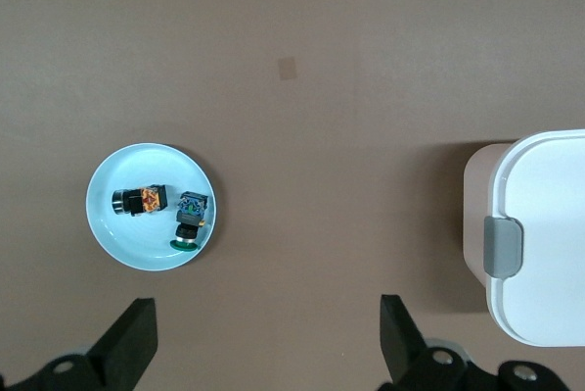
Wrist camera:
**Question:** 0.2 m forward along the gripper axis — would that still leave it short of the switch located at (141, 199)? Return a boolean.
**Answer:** true

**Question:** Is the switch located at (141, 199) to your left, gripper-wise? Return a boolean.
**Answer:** true

